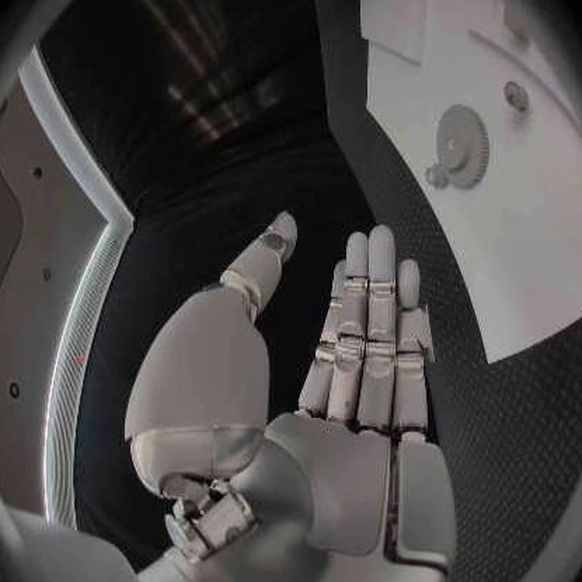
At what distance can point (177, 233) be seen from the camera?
1202 mm

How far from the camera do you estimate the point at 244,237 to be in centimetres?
101.2

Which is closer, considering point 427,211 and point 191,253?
point 427,211

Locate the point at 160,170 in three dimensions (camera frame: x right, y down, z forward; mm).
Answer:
(-1164, -890, 1376)

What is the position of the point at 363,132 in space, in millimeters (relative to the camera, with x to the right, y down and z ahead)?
(154, -273, 344)

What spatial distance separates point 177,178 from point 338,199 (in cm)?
145.6

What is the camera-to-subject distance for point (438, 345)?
8.54 inches

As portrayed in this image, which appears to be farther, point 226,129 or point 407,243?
point 226,129

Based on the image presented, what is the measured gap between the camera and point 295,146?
126.9 cm

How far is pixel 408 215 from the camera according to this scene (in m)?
0.255

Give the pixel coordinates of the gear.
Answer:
[463, 145]

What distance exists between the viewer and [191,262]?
40.89 inches

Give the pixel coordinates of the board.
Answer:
(554, 248)

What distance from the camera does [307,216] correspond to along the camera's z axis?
3.200ft

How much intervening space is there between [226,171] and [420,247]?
4.862ft

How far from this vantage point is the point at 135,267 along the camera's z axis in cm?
120.4

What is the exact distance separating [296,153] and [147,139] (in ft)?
3.968

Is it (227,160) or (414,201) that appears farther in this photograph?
(227,160)

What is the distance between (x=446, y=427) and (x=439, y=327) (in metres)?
0.119
